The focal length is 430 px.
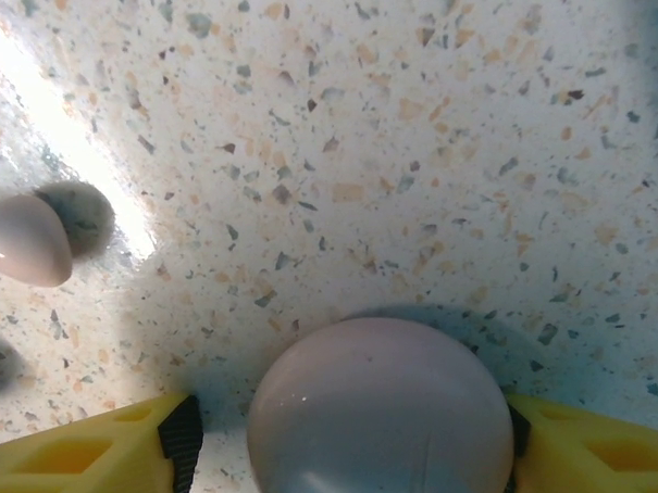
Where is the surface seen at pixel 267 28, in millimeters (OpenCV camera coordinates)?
(-10, -34, 66)

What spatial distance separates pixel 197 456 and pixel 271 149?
0.068 m

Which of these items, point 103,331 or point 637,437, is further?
point 103,331

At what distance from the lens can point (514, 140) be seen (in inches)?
2.78

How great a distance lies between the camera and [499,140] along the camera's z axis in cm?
7.1

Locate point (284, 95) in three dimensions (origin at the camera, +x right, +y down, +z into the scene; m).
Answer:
(-0.007, -0.025, 0.069)

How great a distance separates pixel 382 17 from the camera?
6.5cm

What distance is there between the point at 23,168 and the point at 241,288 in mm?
44

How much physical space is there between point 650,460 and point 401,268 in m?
0.049

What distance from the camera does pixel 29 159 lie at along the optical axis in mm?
75

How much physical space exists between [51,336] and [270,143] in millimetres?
62

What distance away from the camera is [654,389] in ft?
0.286

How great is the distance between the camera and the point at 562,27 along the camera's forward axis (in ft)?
0.211

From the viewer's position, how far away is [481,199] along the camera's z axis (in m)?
0.074

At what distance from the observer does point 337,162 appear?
73 mm

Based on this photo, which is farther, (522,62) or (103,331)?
(103,331)

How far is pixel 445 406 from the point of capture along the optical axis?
7.3 centimetres

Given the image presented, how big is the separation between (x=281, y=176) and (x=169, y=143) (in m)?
0.020

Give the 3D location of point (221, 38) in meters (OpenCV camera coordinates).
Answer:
(-0.017, -0.032, 0.067)

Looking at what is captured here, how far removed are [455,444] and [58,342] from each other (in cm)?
8.1
